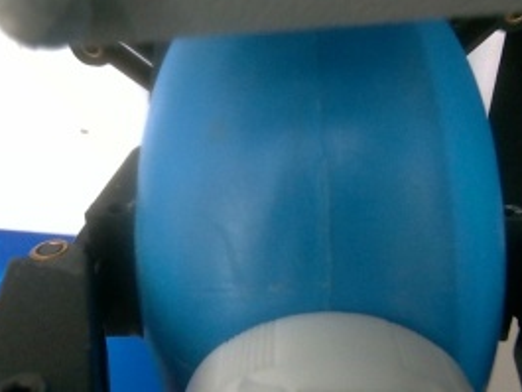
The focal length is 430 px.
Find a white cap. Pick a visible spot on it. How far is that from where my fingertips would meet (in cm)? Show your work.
Where the fingertips would meet: at (284, 184), depth ≈ 11.4 cm
White cap: at (314, 351), depth ≈ 5.5 cm
Ahead = object depth - fingertip depth = 5.5 - 11.4 = -5.9 cm
Right of the fingertips ≈ -0.1 cm
Down from the fingertips ≈ 1.8 cm
Total distance = √(ahead² + right² + down²) = √((-5.9)² + (-0.1)² + 1.8²) = 6.2 cm
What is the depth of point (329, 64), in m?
0.07
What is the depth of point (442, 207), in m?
0.06
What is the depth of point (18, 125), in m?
0.29
